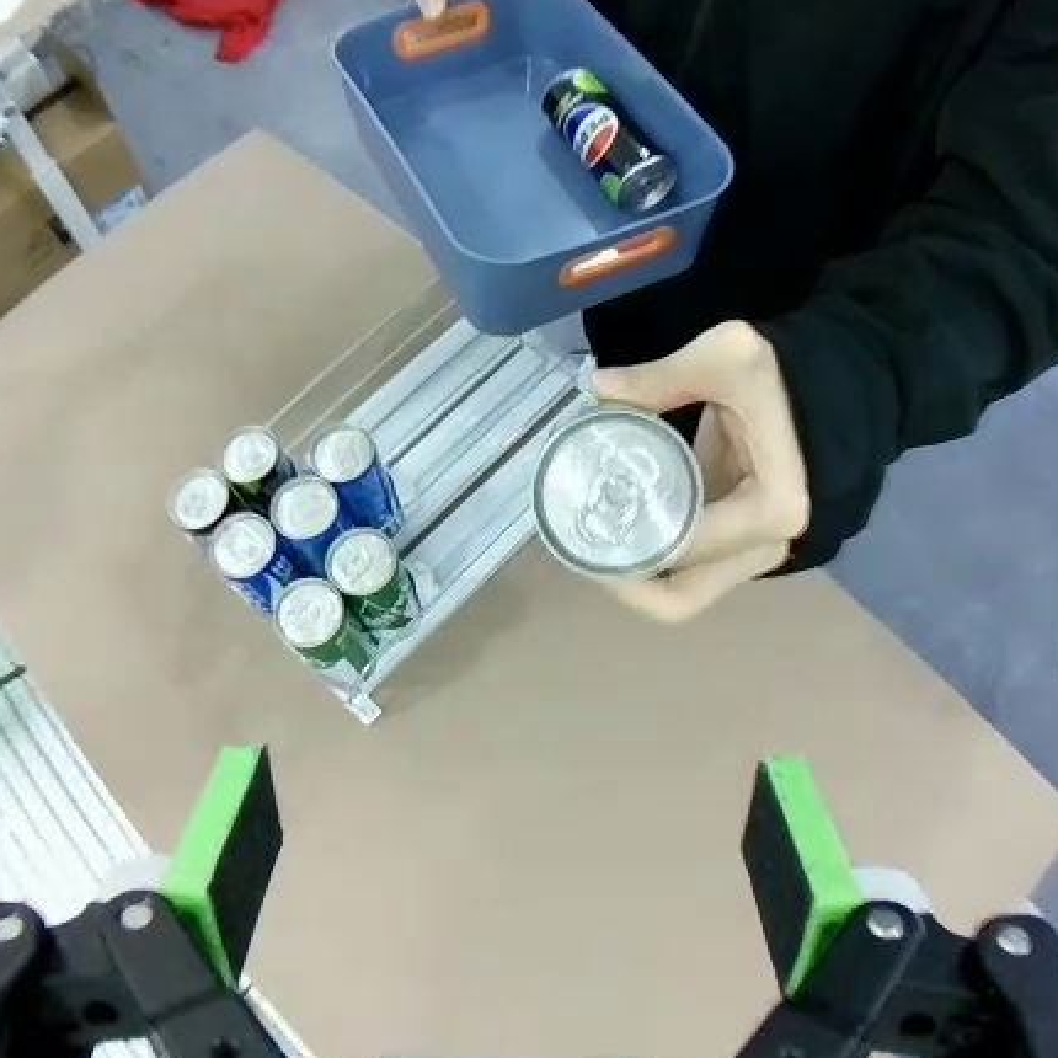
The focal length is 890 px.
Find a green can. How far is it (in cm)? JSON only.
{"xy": [365, 567], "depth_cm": 63.3}
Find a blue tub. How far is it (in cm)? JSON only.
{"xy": [517, 227], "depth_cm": 62.9}
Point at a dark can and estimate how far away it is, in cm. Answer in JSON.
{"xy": [584, 111], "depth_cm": 59.5}
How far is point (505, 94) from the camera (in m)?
0.673
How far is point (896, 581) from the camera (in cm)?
166.6
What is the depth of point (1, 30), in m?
1.336
